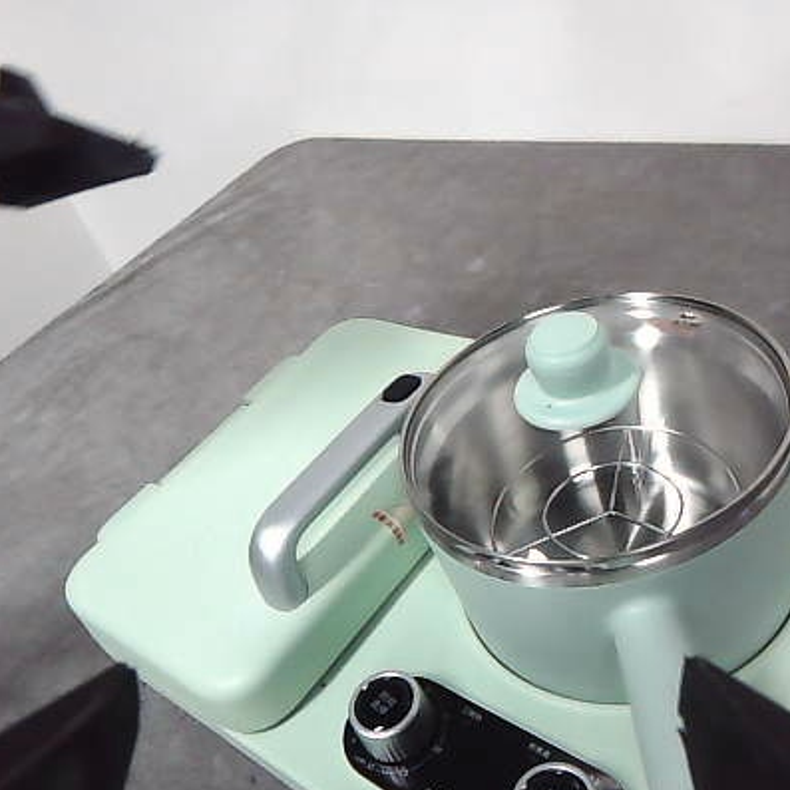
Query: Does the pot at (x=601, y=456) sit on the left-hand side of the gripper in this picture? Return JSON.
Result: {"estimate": false}
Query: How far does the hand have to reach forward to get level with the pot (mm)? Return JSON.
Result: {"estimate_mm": 257}
